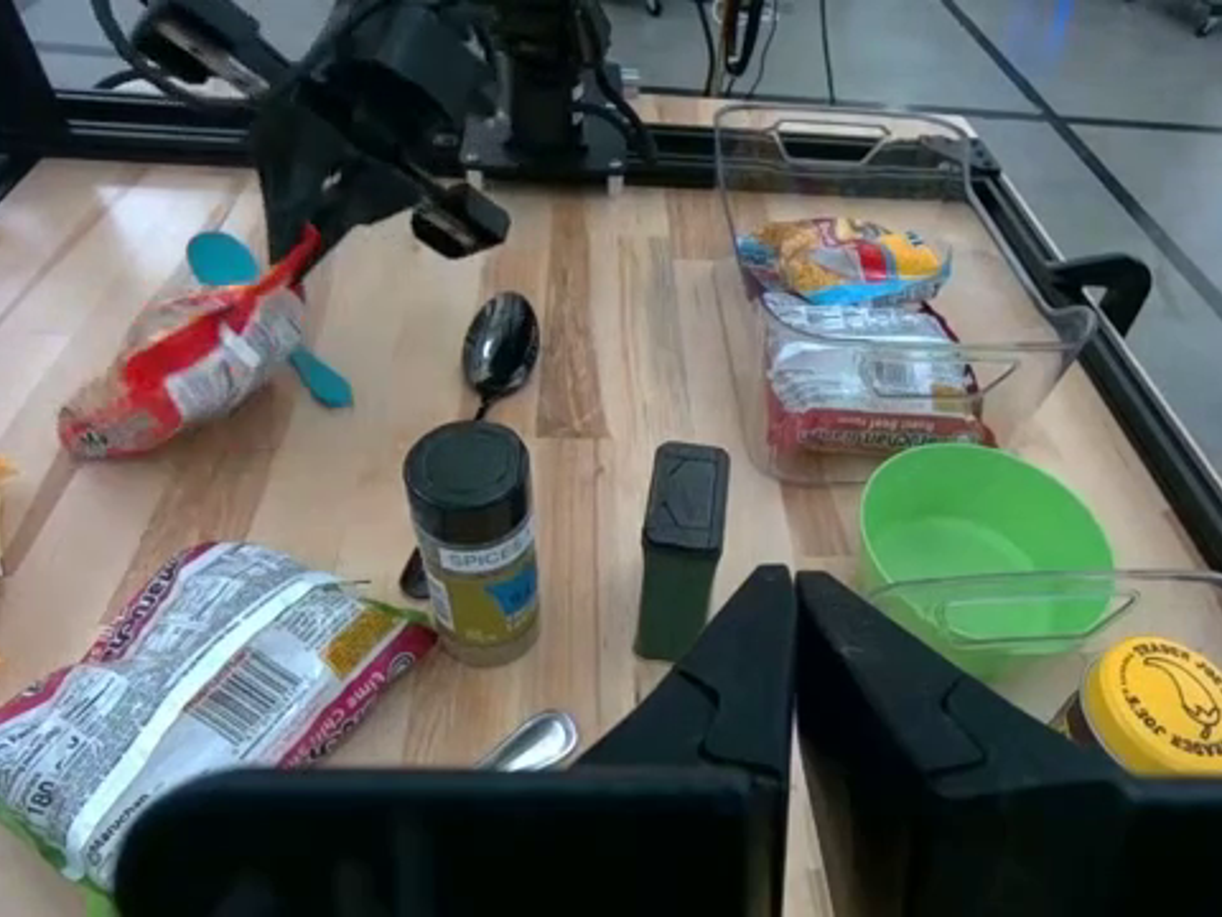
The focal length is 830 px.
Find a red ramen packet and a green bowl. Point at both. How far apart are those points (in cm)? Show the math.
Red ramen packet: pixel (212, 340), depth ≈ 38.4 cm
Green bowl: pixel (968, 513), depth ≈ 43.7 cm
Gap across the image ≈ 37.8 cm
Depth gap = 43.7 − 38.4 = 5.3 cm
Total distance = √(gap across the image² + depth gap²) = √(37.8² + 5.3²) = 38.2 cm
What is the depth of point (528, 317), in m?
0.494
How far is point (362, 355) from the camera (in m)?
0.489
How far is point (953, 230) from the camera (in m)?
0.668
